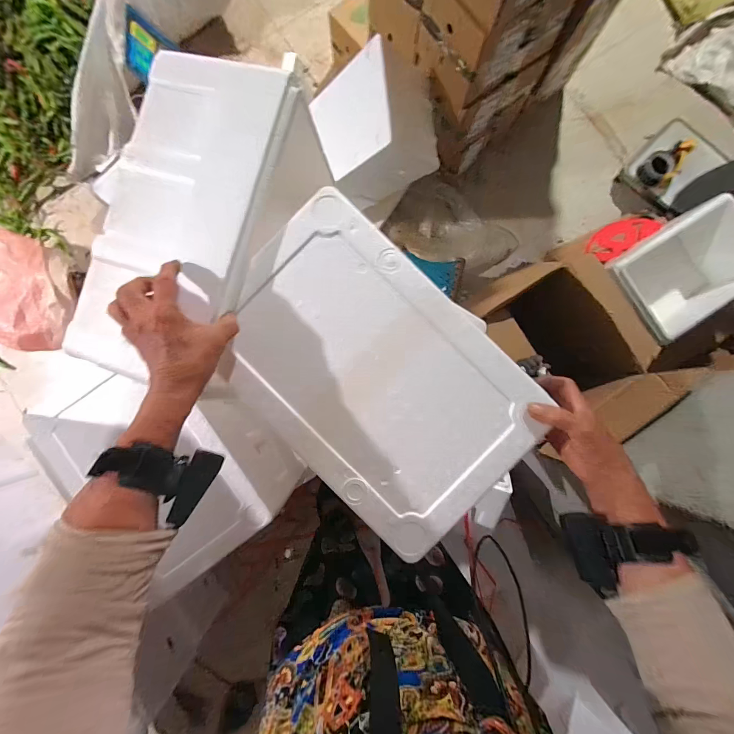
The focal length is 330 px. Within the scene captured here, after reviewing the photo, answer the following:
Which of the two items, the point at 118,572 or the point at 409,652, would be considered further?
the point at 409,652

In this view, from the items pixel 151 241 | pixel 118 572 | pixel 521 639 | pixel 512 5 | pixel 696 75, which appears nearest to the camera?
pixel 118 572

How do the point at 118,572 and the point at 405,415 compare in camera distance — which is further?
the point at 405,415

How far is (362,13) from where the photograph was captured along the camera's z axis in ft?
3.288

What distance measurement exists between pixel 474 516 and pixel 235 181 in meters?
0.813

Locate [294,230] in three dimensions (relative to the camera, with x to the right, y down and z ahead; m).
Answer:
(-0.087, -0.164, 0.398)

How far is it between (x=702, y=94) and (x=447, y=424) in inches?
56.02

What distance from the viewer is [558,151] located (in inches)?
43.09

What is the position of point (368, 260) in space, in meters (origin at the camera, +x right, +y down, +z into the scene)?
(0.001, -0.126, 0.393)

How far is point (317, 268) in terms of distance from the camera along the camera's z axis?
400 mm

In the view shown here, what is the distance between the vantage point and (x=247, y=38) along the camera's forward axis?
127.9 cm

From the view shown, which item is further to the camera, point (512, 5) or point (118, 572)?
point (512, 5)

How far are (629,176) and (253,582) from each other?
1.828 metres

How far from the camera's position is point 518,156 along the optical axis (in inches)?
42.83

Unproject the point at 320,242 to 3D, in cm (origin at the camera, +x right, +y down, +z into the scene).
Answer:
(-5.6, -14.9, 39.8)

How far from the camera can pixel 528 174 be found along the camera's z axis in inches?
43.78

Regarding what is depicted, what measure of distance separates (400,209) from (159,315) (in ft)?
3.331

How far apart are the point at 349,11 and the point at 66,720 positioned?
1532 mm

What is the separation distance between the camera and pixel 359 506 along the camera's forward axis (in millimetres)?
392

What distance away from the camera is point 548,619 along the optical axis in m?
0.916

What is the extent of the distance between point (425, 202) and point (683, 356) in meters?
0.897

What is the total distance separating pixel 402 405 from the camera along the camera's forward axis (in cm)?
39.4

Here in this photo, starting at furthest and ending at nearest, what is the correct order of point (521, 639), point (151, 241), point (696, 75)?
1. point (696, 75)
2. point (521, 639)
3. point (151, 241)
